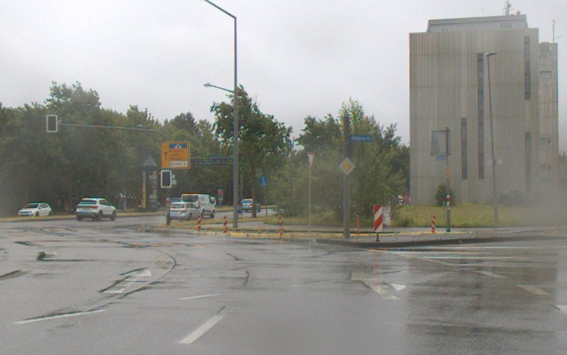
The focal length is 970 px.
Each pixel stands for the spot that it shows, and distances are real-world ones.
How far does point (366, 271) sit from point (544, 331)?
17705 millimetres

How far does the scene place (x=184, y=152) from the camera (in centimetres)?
5566

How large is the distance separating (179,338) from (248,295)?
4.22 meters

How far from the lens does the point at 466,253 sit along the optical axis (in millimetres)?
24929

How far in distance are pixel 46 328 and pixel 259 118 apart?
6999cm

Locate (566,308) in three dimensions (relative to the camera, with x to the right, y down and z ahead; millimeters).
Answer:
(3638, 1598, 12339)

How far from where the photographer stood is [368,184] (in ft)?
166

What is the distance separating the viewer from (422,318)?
27.8 metres

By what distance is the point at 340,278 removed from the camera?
30.6m

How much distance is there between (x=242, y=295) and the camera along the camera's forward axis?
1327cm

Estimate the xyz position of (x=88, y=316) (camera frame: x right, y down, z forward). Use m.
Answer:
(-2.21, 1.50, 11.05)

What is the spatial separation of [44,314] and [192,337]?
2633 millimetres

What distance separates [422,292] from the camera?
2789 cm

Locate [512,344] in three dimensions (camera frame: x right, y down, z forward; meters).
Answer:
(2.22, 1.54, 9.32)

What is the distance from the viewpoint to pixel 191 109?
55699 mm

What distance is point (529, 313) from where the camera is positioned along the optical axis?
11.6 metres
